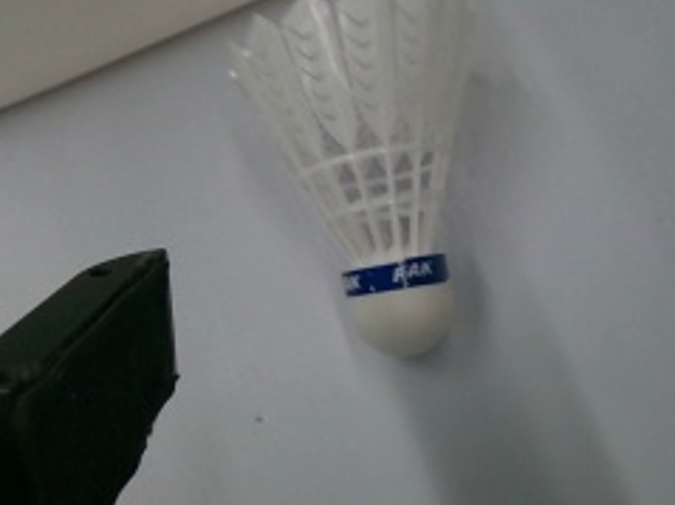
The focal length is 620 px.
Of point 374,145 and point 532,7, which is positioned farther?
point 532,7

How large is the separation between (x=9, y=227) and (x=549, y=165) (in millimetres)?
166

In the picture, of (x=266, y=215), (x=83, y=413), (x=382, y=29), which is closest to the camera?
(x=83, y=413)

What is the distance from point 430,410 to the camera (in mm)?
155

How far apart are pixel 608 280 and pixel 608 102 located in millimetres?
52

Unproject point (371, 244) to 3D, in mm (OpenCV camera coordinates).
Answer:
(9, -2, 156)

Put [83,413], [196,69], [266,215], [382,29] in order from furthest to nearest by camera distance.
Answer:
[196,69], [266,215], [382,29], [83,413]

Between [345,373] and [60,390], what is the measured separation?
0.102 m

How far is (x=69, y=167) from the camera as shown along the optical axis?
0.658 ft

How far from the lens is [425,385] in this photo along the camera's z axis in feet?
0.516

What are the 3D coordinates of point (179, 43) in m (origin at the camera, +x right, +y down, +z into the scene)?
(-0.052, -0.070, 0.206)

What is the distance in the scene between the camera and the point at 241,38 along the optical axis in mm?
201

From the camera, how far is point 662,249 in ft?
0.506

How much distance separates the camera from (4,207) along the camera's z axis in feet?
0.661

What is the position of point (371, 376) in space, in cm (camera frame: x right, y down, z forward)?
(0.9, 3.2, 16.1)

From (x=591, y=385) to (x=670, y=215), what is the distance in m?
0.050

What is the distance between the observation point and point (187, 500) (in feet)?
0.530

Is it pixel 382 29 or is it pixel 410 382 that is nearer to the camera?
pixel 382 29

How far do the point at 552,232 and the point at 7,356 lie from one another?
133mm

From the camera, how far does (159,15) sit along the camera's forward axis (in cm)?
18.5

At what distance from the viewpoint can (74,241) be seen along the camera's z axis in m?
0.192

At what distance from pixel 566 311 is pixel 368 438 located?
0.060 metres

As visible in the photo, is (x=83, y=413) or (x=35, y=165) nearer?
(x=83, y=413)
